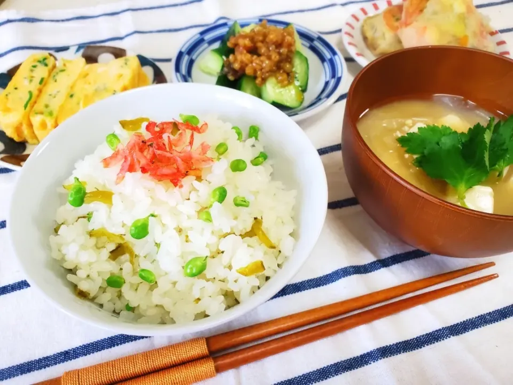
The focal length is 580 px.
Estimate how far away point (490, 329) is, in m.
0.228
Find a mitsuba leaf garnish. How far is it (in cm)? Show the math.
Location: (451, 155)
Opposite edges: (398, 140), (489, 164)
Span in the image = sqrt((489 - 398)**2 + (164 - 140)**2) = 94 px
Physical span ~ 3.8 cm
Depth = focal length * physical span / span in the image = 580 * 3.8 / 94 = 23.4 cm
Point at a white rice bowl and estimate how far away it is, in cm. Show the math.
Location: (176, 234)
Opposite edges: (54, 258), (293, 206)
Span in the image = sqrt((293 - 54)**2 + (258 - 206)**2) = 245 px
Physical span ~ 9.5 cm
Depth = focal length * physical span / span in the image = 580 * 9.5 / 245 = 22.5 cm
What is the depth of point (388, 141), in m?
0.253
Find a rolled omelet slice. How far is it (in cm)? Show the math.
Location: (54, 95)
Opposite edges: (36, 135), (80, 57)
Span in the image = sqrt((80 - 36)**2 + (135 - 57)**2) = 90 px
Physical span ~ 4.6 cm
Depth = focal length * physical span / span in the image = 580 * 4.6 / 90 = 29.6 cm
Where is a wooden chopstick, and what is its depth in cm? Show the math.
Location: (328, 311)
Opposite edges: (208, 345), (495, 264)
Span in the image = sqrt((495 - 208)**2 + (345 - 264)**2) = 298 px
Physical span ~ 11.7 cm
Depth = focal length * physical span / span in the image = 580 * 11.7 / 298 = 22.8 cm
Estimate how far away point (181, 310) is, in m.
0.213
